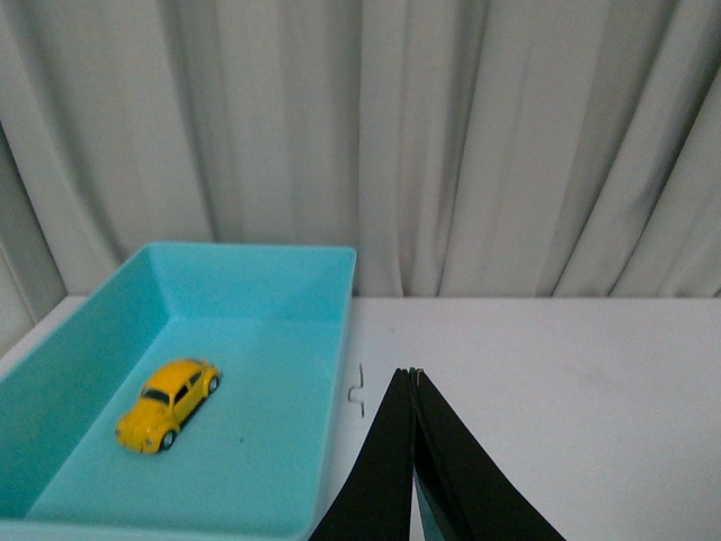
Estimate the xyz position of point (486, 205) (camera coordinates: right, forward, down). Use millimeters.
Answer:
(145, 519, -82)

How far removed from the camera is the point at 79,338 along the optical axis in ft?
1.31

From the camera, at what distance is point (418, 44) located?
43.2cm

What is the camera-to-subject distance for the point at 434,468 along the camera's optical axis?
73mm

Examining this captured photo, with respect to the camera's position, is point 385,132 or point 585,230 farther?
point 585,230

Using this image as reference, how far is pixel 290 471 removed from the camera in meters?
0.37

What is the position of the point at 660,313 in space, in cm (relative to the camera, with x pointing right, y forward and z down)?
(38.7, 57.3, 4.7)

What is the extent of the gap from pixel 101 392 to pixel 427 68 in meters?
0.45

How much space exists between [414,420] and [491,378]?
42.5 centimetres

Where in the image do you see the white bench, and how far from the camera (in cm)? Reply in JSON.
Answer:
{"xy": [562, 384], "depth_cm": 46.8}

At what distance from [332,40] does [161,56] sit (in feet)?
0.55

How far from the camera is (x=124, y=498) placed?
0.35 m

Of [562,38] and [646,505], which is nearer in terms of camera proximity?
[646,505]

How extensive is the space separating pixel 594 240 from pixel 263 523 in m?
0.48

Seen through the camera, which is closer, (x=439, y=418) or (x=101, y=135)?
(x=439, y=418)

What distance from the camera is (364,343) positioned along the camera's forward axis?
1.716 feet

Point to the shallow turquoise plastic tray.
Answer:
[331, 372]

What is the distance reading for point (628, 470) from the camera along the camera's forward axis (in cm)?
38.3

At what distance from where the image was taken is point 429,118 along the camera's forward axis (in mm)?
472
